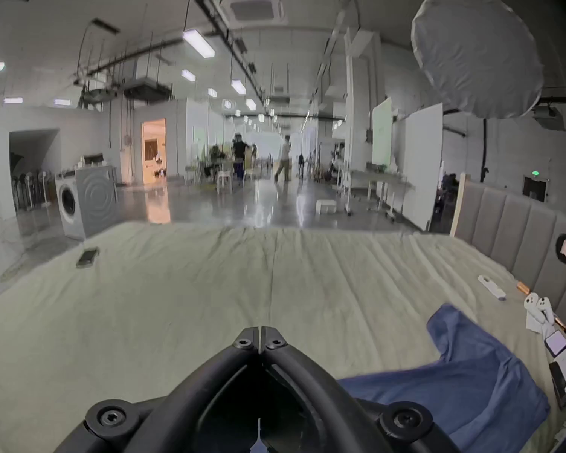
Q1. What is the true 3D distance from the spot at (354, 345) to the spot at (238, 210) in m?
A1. approx. 3.17 m

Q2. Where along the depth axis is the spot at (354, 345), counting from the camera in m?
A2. approx. 0.37 m

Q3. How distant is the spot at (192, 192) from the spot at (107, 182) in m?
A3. approx. 2.84 m

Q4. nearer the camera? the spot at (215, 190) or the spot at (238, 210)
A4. the spot at (238, 210)

